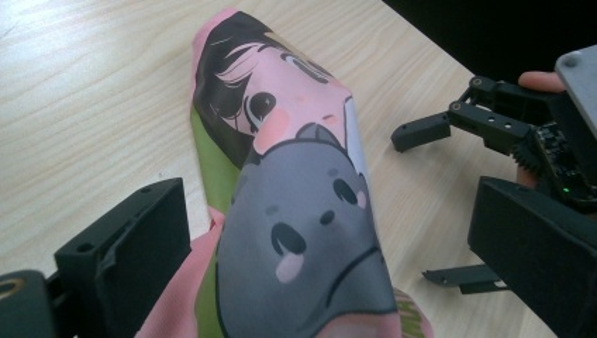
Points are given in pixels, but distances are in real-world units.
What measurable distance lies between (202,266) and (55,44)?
16.9cm

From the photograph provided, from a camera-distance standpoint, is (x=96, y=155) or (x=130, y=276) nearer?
(x=130, y=276)

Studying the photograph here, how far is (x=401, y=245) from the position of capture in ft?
0.65

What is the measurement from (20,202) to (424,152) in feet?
0.84

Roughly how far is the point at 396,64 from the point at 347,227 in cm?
23.7

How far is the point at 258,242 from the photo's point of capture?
0.10 meters

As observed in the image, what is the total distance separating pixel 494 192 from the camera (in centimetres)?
8.3

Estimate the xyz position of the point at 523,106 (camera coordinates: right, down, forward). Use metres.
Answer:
(0.142, -0.040, 0.191)

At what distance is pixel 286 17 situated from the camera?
271 mm

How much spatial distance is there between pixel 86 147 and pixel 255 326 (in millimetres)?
140

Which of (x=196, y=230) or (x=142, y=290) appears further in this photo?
(x=196, y=230)

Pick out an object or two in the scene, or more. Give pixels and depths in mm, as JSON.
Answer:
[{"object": "cloth", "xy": [296, 211], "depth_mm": 99}]

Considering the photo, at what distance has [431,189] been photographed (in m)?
0.23

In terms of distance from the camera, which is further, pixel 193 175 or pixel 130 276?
pixel 193 175

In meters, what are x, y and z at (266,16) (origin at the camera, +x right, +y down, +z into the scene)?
(-0.028, -0.132, 0.263)

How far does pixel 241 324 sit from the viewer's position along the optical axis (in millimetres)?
95

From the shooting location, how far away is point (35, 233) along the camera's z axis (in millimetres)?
141

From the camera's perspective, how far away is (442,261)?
0.20 m
